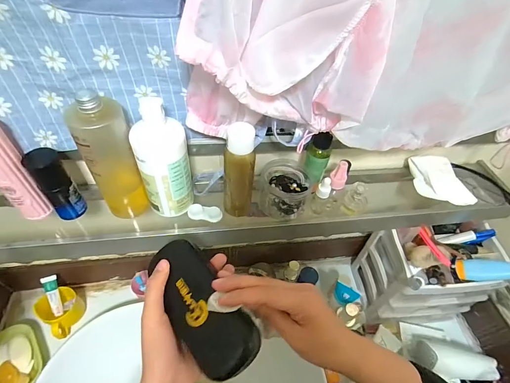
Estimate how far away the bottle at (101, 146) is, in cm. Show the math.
Edge pixels: (80, 90), (139, 215)
Real span ≈ 19.3 cm
Span in pixels = sqrt((139 - 80)^2 + (215 - 90)^2) = 138 px
Focal length ≈ 290 px
Distance = focal length * real span / span in pixels = 290 * 19.3 / 138 = 40.6 cm
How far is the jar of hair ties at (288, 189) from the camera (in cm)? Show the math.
Edge pixels: (285, 158), (285, 219)
Real span ≈ 9.9 cm
Span in pixels = 219 - 158 = 61 px
Distance = focal length * real span / span in pixels = 290 * 9.9 / 61 = 47.1 cm
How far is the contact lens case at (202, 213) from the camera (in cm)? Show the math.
Edge pixels: (187, 210), (222, 216)
Real span ≈ 5.7 cm
Span in pixels = sqrt((222 - 187)^2 + (216 - 210)^2) = 36 px
Distance = focal length * real span / span in pixels = 290 * 5.7 / 36 = 45.9 cm
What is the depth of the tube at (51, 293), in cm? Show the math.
Edge pixels: (47, 276), (59, 316)
Real span ≈ 9.9 cm
Span in pixels = sqrt((59 - 47)^2 + (316 - 276)^2) = 42 px
Distance = focal length * real span / span in pixels = 290 * 9.9 / 42 = 68.4 cm
